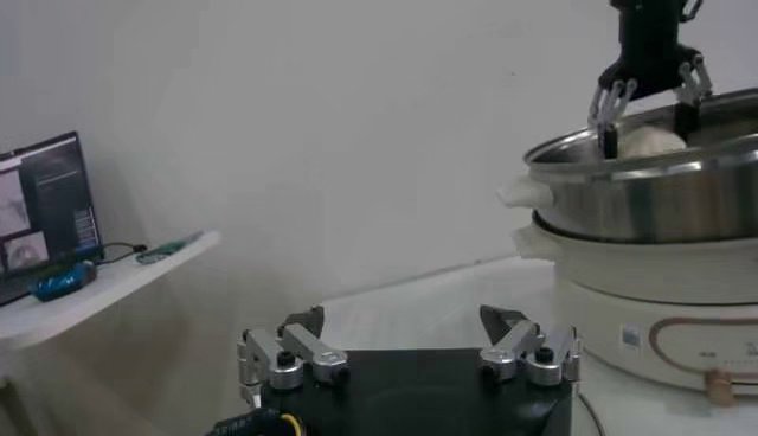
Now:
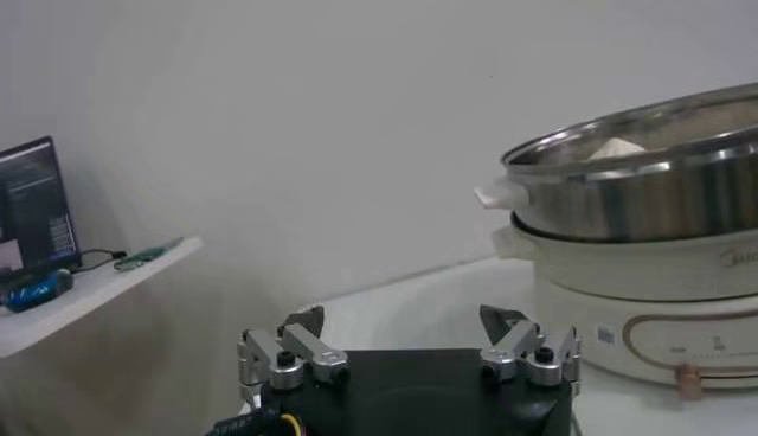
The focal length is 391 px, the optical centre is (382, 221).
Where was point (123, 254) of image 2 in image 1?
[144, 247]
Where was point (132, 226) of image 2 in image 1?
[152, 220]
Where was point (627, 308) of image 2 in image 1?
[653, 311]
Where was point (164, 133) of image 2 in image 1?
[184, 129]
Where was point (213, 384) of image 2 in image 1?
[229, 377]
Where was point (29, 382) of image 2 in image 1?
[53, 369]
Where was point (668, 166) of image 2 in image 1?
[699, 166]
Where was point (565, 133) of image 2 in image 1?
[590, 131]
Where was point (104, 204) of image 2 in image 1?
[126, 198]
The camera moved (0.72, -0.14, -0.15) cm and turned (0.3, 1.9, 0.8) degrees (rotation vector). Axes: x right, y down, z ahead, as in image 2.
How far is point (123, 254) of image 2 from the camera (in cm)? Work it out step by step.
Match in image 1: (144, 247)
Lens distortion: small
Without the rotation = (144, 247) rotated by (-0.3, -1.9, -0.8) degrees = (126, 253)
Disparity in x = 126 - 123 = 3 px, too small to triangulate
Depth by eye ≈ 72.7 cm
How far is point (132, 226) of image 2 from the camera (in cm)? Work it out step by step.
Match in image 1: (152, 220)
Lens distortion: small
Without the rotation = (152, 220) rotated by (-0.3, -1.9, -0.8) degrees = (134, 225)
Disparity in x = 134 - 132 = 2 px, too small to triangulate
Depth by eye ≈ 77.8 cm
